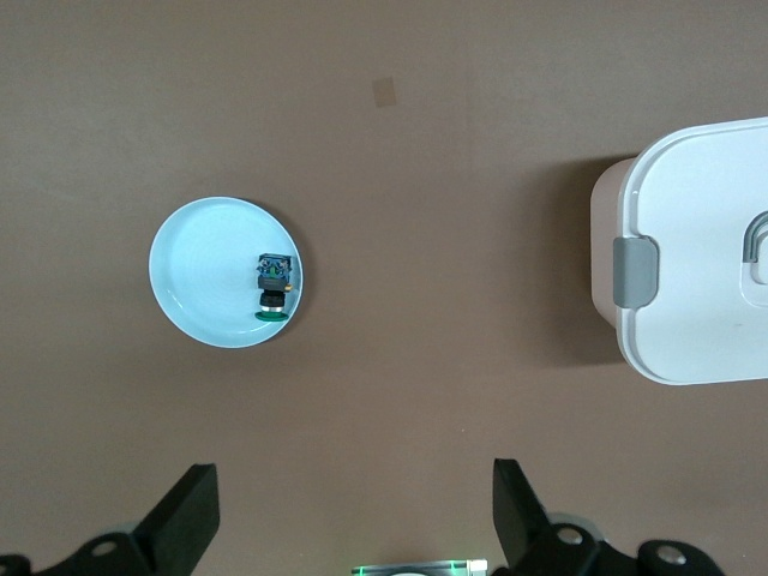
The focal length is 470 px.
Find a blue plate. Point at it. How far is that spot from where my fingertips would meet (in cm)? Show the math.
Where the fingertips would meet: at (358, 468), depth: about 16.4 cm
Blue plate: at (209, 245), depth: about 56.3 cm
Ahead = object depth - fingertip depth = 56.3 - 16.4 = 39.9 cm
Right of the fingertips: about -20.6 cm
Down from the fingertips: about -12.0 cm
Total distance = sqrt(ahead^2 + right^2 + down^2) = sqrt(39.9^2 + (-20.6)^2 + (-12.0)^2) = 46.5 cm
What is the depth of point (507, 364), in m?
0.597
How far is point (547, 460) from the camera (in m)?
0.629
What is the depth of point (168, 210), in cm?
55.6
